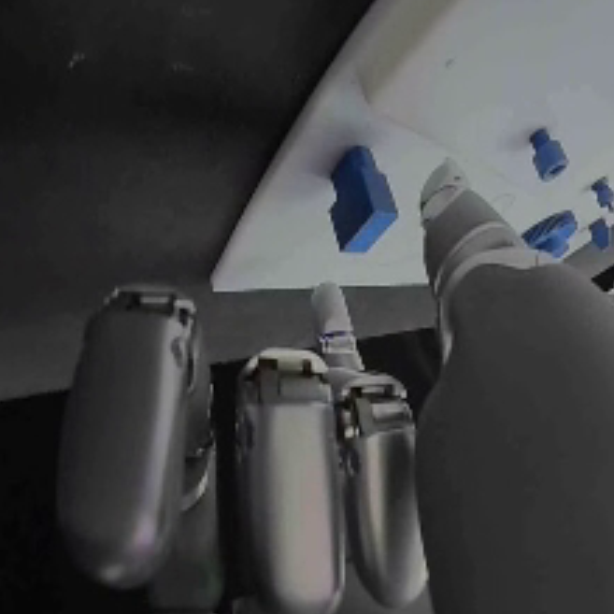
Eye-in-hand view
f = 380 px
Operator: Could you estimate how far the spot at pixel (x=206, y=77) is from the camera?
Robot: About 99 millimeters from the camera.
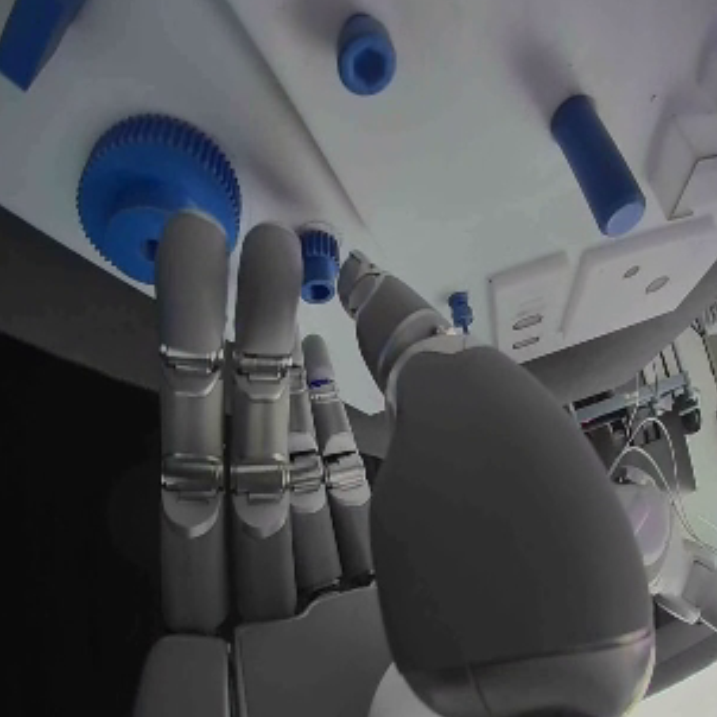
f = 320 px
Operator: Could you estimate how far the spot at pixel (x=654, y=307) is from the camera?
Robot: About 227 millimeters from the camera.
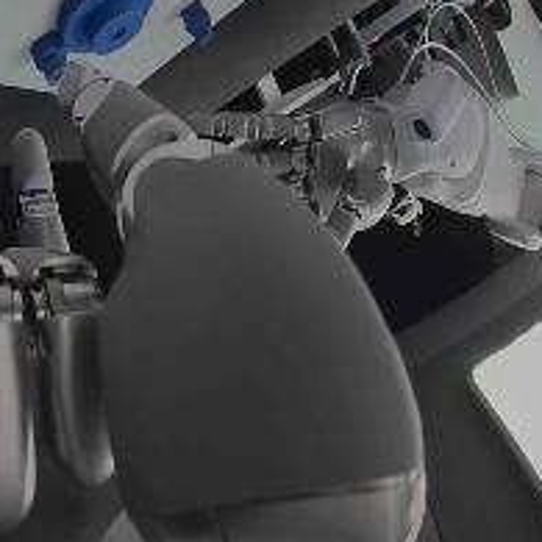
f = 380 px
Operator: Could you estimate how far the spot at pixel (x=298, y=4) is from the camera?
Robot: About 409 millimeters from the camera.
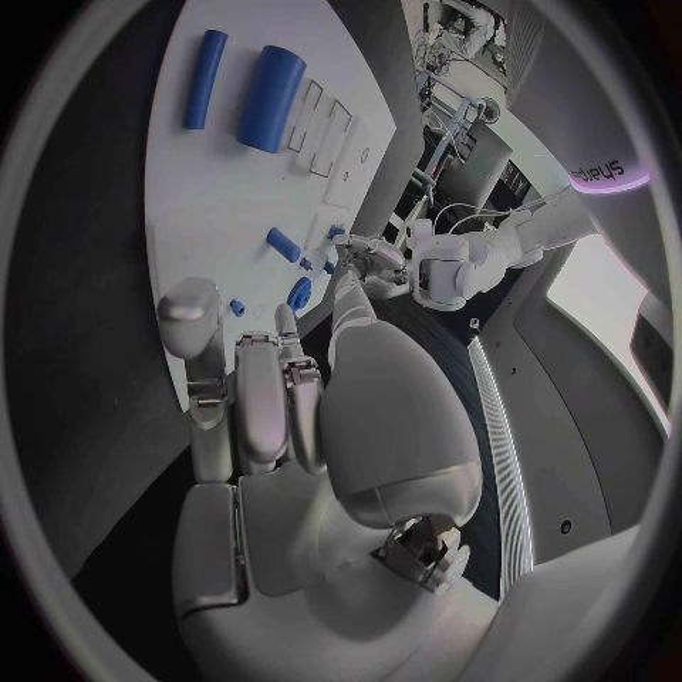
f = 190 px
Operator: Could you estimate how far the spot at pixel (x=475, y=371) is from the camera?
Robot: About 2335 millimeters from the camera.
